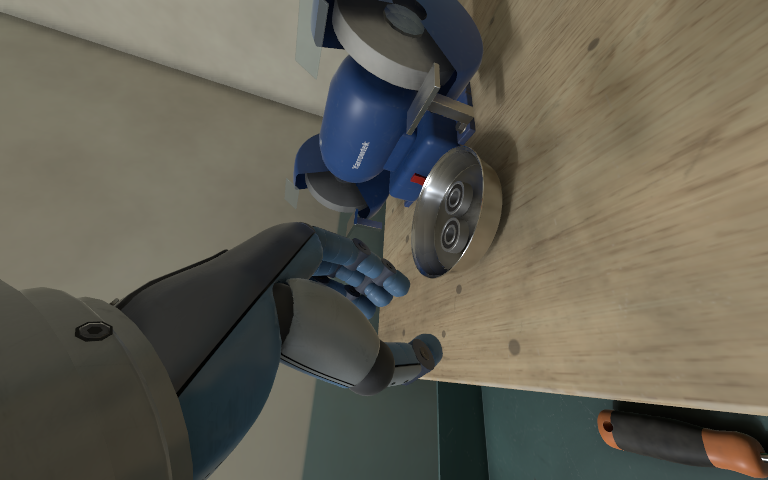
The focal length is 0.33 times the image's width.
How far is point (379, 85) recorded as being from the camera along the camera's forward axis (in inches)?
13.21

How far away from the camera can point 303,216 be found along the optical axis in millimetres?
648

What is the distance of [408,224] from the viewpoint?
511 millimetres

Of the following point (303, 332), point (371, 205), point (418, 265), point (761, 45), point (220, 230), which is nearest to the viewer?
point (303, 332)

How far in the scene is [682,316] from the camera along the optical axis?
137 mm

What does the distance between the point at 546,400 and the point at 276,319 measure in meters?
0.413

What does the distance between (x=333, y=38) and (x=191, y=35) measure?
0.528m

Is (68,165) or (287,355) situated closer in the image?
(287,355)

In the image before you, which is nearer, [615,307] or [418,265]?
[615,307]

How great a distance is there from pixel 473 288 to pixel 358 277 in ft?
0.567

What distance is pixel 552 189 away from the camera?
0.739ft

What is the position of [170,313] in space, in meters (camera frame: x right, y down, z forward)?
(-0.043, 0.015, 0.055)

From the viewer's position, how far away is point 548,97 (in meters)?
0.249

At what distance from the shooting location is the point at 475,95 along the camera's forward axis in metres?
0.373

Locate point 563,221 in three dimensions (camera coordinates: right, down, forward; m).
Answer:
(0.137, -0.014, 0.210)

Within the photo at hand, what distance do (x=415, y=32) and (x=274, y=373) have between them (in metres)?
0.344

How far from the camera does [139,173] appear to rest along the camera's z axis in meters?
0.559

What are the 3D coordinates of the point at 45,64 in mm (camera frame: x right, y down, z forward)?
(-707, -367, 576)

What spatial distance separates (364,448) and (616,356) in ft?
1.658

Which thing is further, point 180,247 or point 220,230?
point 220,230

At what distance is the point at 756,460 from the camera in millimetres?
186

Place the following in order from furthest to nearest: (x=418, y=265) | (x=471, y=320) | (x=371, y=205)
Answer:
(x=371, y=205) → (x=418, y=265) → (x=471, y=320)

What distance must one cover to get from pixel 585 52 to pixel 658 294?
0.638 ft
